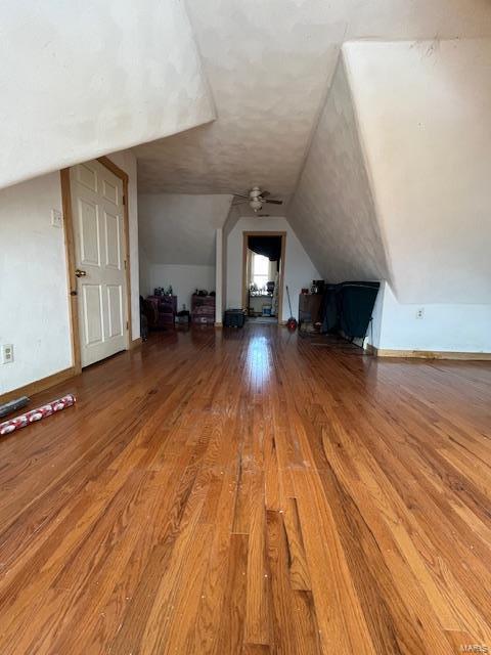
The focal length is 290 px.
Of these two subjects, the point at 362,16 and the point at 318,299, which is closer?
the point at 362,16

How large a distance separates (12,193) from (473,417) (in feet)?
10.9

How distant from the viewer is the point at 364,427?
166cm

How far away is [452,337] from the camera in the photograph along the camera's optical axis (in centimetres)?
342

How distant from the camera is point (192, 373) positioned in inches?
103

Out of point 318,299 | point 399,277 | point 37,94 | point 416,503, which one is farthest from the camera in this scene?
point 318,299

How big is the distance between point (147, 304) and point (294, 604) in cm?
487

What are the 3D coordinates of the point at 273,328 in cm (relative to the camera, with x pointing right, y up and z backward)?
(57, -1, -575)

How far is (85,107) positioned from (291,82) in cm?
158

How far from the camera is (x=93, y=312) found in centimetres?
273

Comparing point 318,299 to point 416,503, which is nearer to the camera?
point 416,503

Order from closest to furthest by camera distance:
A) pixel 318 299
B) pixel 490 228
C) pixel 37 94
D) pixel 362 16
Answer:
1. pixel 37 94
2. pixel 362 16
3. pixel 490 228
4. pixel 318 299

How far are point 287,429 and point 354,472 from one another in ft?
1.44

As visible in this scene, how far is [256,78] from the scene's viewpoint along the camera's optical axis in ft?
7.18

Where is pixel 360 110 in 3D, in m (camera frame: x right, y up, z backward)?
(0.84, 1.59, -2.08)

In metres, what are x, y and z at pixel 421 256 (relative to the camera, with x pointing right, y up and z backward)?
(1.80, 0.73, -2.91)

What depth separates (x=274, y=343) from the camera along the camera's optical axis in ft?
13.7

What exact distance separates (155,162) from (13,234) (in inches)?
92.1

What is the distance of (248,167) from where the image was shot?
372 cm

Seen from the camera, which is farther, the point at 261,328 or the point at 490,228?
the point at 261,328

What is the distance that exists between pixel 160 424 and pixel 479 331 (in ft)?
12.3

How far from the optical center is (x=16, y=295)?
1.88 metres

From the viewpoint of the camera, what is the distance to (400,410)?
1904mm
